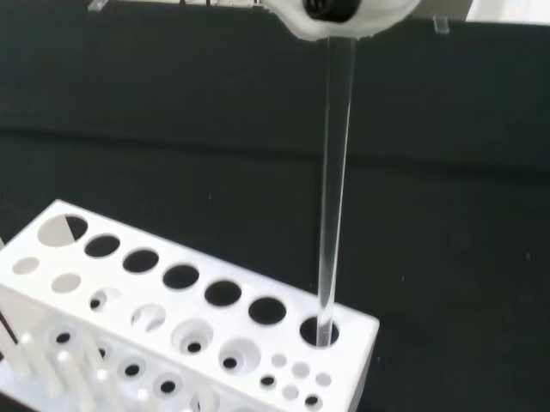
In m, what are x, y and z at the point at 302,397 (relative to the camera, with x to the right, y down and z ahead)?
(0.012, 0.094, 0.259)

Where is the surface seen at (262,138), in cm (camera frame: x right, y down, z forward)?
(-1.6, -7.3, 55.8)

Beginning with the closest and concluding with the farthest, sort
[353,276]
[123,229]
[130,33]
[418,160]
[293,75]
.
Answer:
1. [123,229]
2. [353,276]
3. [418,160]
4. [293,75]
5. [130,33]

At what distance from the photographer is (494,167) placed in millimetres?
533

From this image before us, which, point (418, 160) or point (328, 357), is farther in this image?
point (418, 160)

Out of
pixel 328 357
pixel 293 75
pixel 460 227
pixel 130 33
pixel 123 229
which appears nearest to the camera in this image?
pixel 328 357

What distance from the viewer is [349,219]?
0.476 meters

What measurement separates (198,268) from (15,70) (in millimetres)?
467

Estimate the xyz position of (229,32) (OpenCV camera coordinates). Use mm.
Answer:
(-67, -242, 727)

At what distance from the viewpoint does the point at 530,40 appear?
73.2 cm

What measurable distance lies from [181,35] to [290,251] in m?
0.407

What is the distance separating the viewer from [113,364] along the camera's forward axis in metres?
0.363

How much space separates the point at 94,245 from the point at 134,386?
9.8cm

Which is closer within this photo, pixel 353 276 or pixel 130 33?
pixel 353 276

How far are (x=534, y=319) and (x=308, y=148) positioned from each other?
26.2cm

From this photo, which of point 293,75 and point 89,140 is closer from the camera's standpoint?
point 89,140

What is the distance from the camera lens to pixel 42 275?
12.28 inches

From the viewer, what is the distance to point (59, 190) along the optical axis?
1.617 ft

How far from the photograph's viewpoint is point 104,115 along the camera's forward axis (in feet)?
1.905

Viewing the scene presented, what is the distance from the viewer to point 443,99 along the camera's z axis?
0.620m

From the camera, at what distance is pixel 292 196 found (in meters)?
0.495

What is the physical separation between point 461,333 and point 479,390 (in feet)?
0.147

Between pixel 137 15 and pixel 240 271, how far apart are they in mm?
567
